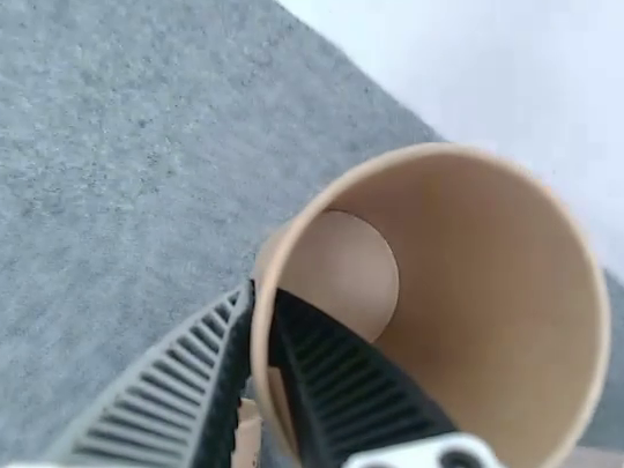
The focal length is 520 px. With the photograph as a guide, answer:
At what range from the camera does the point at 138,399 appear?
0.09 meters

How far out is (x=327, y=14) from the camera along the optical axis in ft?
1.10

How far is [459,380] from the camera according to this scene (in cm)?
16.8

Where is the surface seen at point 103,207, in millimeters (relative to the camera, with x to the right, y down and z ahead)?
(-107, -14, 269)

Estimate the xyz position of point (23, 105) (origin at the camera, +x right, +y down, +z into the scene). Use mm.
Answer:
(-147, -66, 268)

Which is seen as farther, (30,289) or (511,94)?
(511,94)

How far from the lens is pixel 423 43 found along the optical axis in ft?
1.13

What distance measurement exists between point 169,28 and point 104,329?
172 mm

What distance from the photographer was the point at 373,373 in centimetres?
10.0

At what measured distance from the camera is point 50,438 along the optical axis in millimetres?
238

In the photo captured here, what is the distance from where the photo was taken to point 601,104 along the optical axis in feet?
1.16

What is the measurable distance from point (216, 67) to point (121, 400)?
0.817 ft

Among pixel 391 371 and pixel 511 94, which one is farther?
pixel 511 94

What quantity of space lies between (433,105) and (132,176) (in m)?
0.19

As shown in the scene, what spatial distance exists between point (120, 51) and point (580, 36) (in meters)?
0.30

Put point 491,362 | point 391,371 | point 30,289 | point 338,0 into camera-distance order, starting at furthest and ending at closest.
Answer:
1. point 338,0
2. point 30,289
3. point 491,362
4. point 391,371

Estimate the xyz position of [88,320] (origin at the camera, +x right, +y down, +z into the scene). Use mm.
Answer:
(-108, 42, 254)

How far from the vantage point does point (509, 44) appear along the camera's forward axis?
13.57 inches

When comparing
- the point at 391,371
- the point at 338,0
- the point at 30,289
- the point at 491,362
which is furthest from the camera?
the point at 338,0

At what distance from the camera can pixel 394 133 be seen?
0.34m

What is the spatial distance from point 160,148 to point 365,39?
0.15 m

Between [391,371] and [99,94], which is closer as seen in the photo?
[391,371]

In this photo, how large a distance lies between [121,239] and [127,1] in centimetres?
13.6
